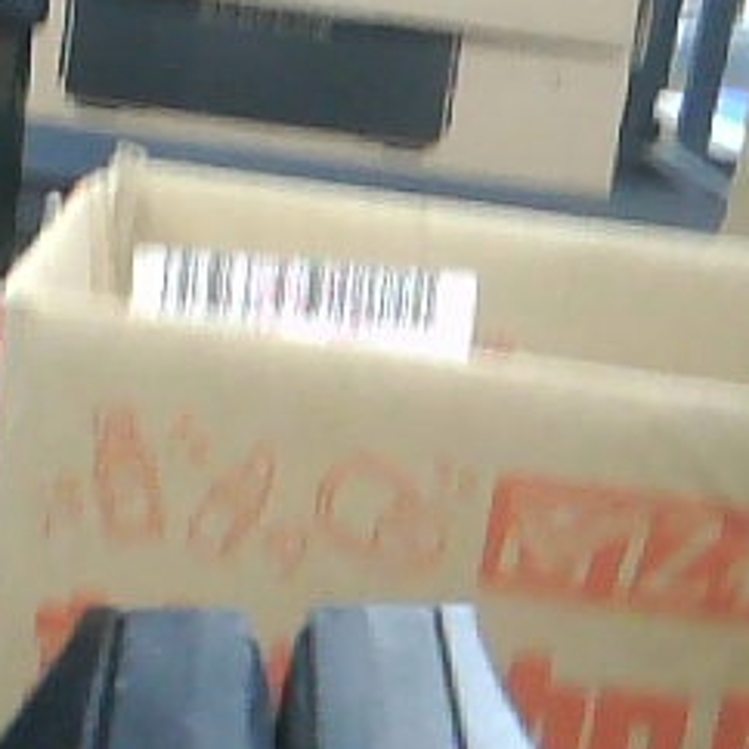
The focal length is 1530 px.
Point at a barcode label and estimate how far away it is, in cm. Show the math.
Position in the image: (419, 311)
Edges: (135, 287), (474, 315)
Size in pixels = √((474 - 135)² + (315 - 287)²) = 340 px
True size ≈ 10.0 cm
Depth = focal length · true size / size in pixels = 1530 · 10.0 / 340 = 45.0 cm
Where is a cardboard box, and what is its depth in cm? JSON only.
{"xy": [728, 509], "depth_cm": 30.2}
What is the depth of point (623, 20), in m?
0.98
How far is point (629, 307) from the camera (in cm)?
45.1
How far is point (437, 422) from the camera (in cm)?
29.9
